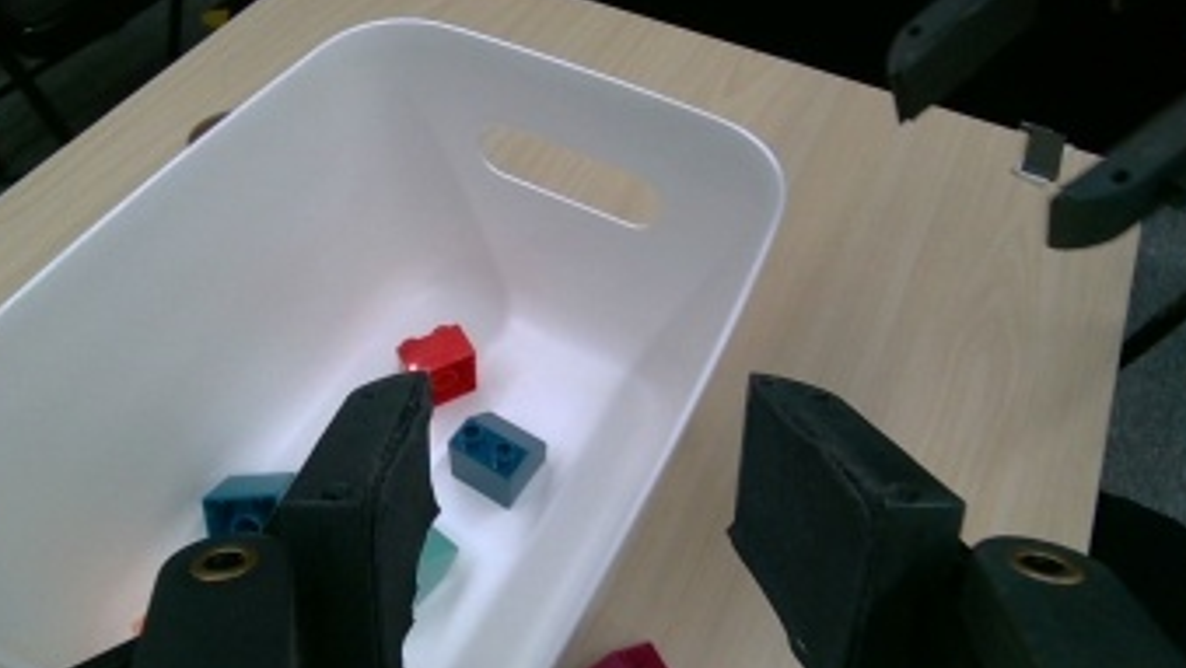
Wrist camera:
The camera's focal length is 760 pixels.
[request] Is the blue brick near (495, 452) more than 15 mm in width?
A. Yes
B. No
[reply] A.
